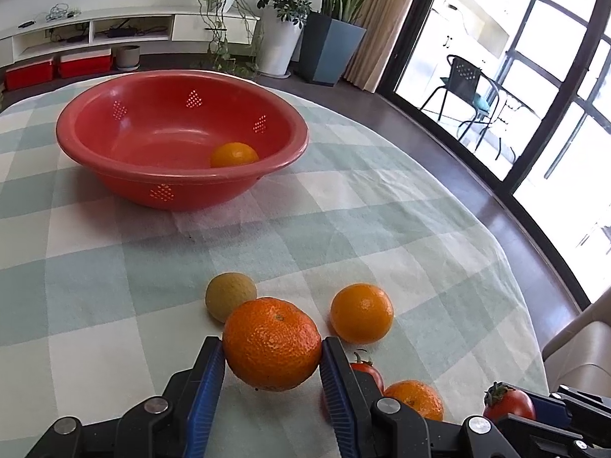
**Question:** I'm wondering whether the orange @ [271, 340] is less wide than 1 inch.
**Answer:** Nope.

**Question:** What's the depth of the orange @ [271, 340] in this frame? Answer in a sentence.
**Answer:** The camera sees the orange @ [271, 340] at a depth of 4.2 inches.

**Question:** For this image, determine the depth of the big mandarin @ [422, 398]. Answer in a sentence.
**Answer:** Looking through the camera, the big mandarin @ [422, 398] is about 5.3 inches away.

